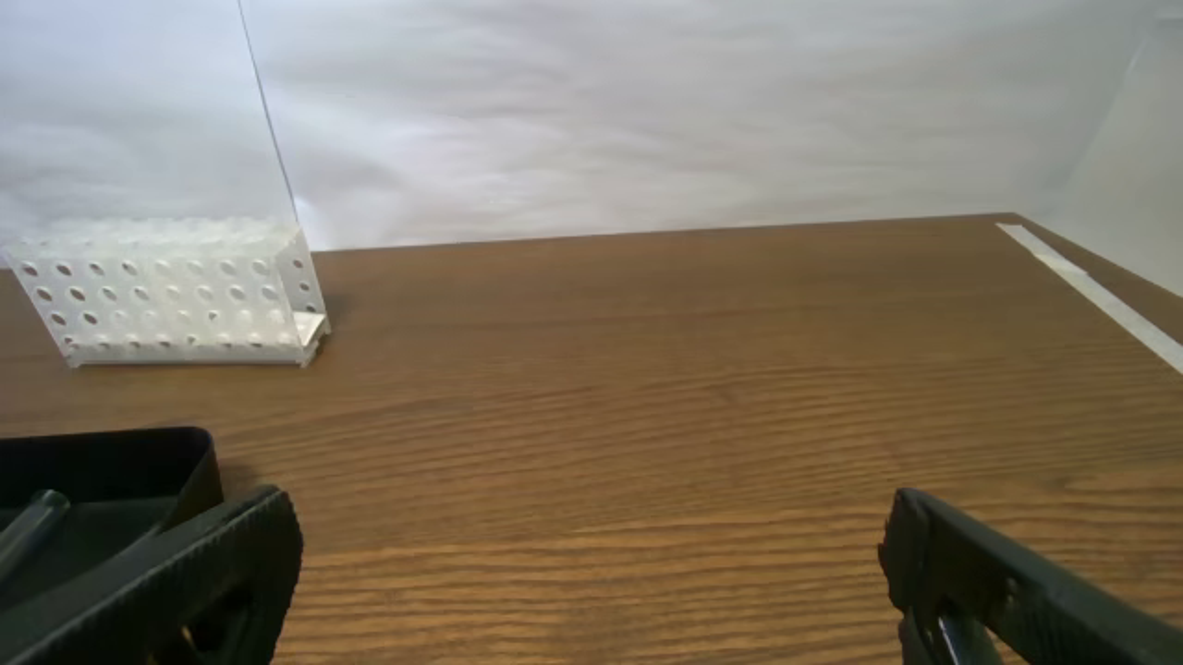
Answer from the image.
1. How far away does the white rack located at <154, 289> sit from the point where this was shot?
It's 0.42m away.
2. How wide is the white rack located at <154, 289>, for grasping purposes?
Around 0.10m across.
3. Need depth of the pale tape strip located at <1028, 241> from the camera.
It's about 0.60m away.
